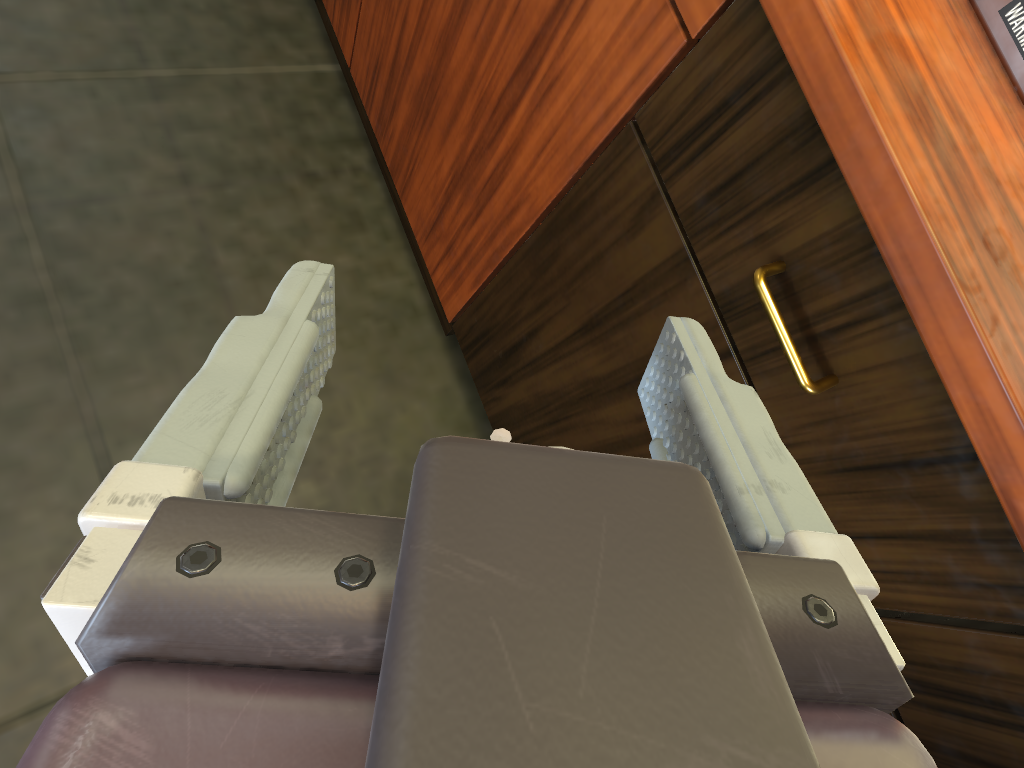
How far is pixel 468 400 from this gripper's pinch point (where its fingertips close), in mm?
1212

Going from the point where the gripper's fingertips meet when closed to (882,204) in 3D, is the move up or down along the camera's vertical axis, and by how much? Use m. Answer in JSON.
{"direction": "up", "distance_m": 0.125}

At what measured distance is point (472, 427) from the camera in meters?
1.350

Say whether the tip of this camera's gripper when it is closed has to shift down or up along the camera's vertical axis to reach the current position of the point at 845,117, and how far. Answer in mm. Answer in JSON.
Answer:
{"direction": "up", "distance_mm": 195}

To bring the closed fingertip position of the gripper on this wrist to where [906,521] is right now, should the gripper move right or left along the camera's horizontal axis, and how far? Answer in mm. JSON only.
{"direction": "right", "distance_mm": 367}

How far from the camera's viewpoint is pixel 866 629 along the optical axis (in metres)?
0.073

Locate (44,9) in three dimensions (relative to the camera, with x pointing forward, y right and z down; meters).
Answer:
(1.200, -1.019, -0.816)

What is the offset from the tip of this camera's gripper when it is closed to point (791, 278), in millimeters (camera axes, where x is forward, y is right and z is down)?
(375, 274, -87)

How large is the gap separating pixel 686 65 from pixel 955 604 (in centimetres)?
56.9

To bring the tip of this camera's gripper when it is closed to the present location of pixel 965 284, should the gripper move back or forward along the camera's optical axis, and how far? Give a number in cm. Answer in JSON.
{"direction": "forward", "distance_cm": 24.9}

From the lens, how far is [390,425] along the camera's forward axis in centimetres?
127.2

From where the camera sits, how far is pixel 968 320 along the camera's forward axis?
1.326 feet

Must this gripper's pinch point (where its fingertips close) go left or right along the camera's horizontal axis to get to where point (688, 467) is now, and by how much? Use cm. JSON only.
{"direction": "right", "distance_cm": 2.3}

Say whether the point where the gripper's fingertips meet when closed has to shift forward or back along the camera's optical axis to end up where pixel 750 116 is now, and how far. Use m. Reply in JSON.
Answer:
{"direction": "forward", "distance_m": 0.363}

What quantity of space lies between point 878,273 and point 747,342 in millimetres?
151

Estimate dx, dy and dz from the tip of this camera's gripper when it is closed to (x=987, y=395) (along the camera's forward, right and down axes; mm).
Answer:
(250, 356, 23)

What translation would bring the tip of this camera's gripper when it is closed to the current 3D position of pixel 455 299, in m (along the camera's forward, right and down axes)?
(1.055, -0.121, -0.171)

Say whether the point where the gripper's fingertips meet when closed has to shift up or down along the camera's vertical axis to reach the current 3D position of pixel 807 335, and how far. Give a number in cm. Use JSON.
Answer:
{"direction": "up", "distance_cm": 3.3}

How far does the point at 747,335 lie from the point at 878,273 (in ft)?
0.480

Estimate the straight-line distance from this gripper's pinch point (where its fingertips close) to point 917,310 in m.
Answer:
0.423
